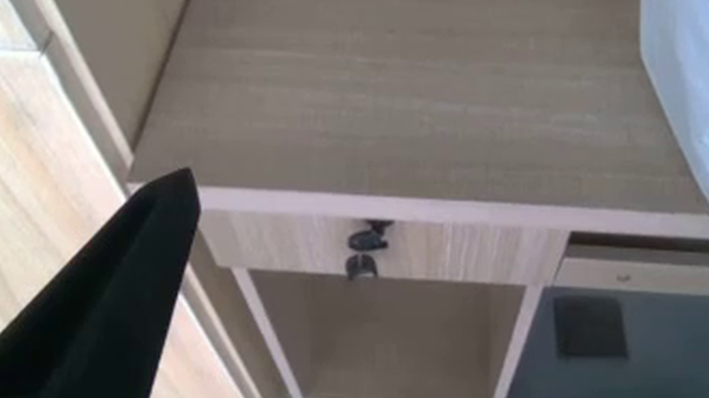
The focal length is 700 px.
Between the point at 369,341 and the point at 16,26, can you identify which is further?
the point at 369,341

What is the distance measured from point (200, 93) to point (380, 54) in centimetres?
13.9

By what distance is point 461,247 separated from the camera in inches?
21.84

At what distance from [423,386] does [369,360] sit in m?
0.085

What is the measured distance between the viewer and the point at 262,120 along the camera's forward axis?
52.5cm

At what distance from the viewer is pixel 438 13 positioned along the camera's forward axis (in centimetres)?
58.4

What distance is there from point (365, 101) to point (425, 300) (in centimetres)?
59.9

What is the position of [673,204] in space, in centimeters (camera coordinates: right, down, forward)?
(21.3, 0.4, 46.8)

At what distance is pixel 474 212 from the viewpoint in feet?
1.584

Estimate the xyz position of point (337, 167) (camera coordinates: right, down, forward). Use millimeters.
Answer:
(-12, -20, 497)

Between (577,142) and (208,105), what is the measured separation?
0.268 metres

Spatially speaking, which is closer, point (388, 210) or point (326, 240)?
point (388, 210)

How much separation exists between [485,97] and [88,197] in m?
0.303

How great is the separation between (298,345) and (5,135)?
0.521m

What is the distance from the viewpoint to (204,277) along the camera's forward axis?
691 mm

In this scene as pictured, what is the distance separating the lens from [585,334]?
1154mm

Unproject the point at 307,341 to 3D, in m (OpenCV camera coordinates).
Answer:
(-0.066, 0.197, 0.984)

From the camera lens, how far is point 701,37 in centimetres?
41.3

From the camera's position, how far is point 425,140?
50.9 centimetres

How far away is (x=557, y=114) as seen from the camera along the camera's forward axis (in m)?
0.517

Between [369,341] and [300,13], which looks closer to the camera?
[300,13]

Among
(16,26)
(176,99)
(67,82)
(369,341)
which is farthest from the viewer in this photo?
(369,341)

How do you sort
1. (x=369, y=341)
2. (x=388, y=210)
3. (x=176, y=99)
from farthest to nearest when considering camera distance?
1. (x=369, y=341)
2. (x=176, y=99)
3. (x=388, y=210)
